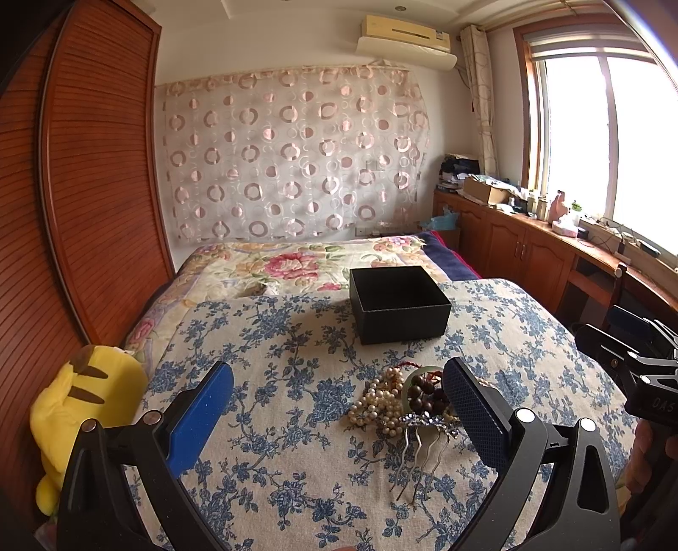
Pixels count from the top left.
Tell me whether point (x=250, y=271) is closer to the camera than point (x=331, y=369). Reply YES or NO.
Answer:
NO
How far is point (x=225, y=133) from where the picture was taken (feet)? Leave out the unit.
Answer:
5.5
Can you tell how far point (x=351, y=186) is from the camera (feet)? Leave out the unit.
Answer:
6.9
Estimate how far from the lens point (x=384, y=172) is. I need it in feet. Leave out the unit.
Answer:
6.7
Order point (x=395, y=280) and point (x=364, y=263) by distance to the camera: which is closest?
Answer:
point (x=395, y=280)
